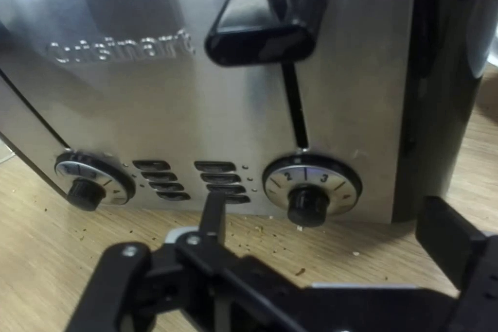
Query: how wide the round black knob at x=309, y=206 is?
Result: Roughly 1.9 cm.
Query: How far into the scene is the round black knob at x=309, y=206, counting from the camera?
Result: Roughly 17.4 cm from the viewpoint.
